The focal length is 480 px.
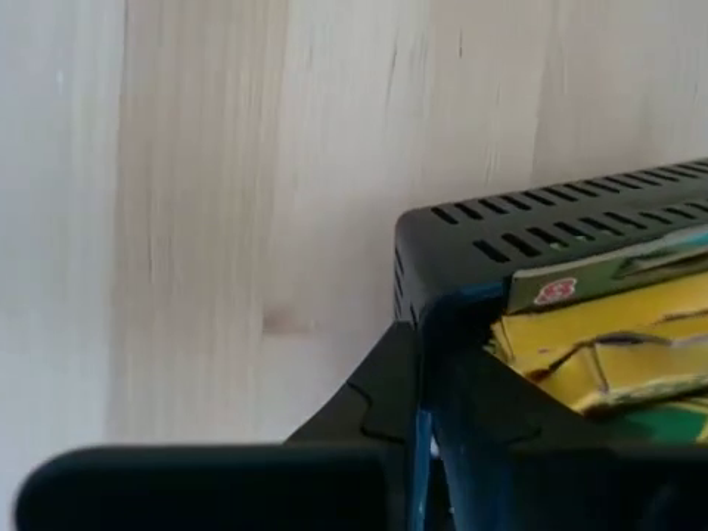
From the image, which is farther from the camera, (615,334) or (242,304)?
(242,304)

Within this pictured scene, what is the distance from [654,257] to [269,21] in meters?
0.130

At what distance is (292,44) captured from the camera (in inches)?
6.09

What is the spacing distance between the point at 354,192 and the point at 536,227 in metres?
0.067

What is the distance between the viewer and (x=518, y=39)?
6.69 inches

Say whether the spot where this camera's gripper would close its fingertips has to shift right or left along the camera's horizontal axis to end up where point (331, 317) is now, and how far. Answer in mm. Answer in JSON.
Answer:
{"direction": "left", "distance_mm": 25}

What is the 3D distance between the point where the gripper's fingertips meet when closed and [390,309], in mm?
66

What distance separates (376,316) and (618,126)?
12.2cm

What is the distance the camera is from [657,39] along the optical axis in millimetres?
182

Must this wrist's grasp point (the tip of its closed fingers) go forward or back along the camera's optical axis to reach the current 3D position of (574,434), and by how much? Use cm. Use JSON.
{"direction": "back", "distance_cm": 5.0}

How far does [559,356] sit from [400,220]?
0.198 ft

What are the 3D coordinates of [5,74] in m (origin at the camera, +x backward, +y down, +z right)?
(-0.140, -0.054, -0.099)

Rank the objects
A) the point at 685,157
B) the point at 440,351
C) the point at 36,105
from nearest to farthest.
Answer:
the point at 440,351
the point at 36,105
the point at 685,157

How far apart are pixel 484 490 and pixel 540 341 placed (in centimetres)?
3.9

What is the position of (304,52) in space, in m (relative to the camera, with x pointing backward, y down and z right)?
(-0.156, -0.069, -0.016)

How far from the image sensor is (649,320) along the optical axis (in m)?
0.100

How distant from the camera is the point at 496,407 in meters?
0.066

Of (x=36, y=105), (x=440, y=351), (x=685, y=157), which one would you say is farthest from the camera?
(x=685, y=157)

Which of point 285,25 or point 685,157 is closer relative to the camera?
point 285,25

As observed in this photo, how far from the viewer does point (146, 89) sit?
0.148 metres

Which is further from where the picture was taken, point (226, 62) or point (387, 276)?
point (387, 276)

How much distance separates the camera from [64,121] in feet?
0.476

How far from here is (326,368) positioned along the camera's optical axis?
0.566 feet

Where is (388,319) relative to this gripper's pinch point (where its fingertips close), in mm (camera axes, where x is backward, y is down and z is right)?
(-67, 1, -4)

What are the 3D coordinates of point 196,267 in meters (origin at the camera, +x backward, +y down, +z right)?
(-0.159, 0.001, -0.051)

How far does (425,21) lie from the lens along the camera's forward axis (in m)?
0.162

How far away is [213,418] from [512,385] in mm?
123
